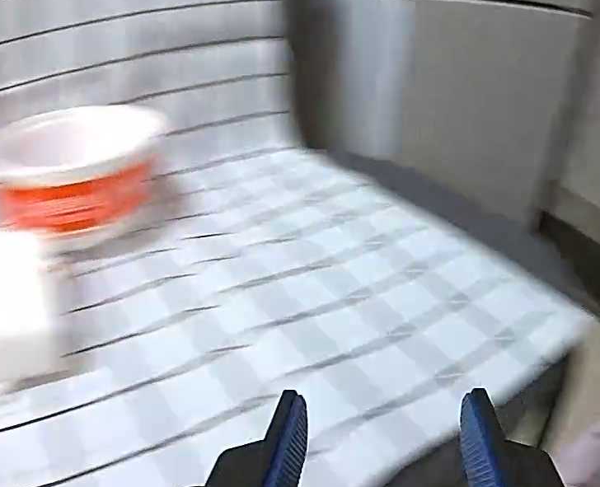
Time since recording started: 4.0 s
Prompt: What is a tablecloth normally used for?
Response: Covering a table

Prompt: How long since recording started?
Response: 4.0 seconds

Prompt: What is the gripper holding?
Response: The gripper isn't holding anything.

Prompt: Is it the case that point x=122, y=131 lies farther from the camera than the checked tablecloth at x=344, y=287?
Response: yes

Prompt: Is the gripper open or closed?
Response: The gripper is open.

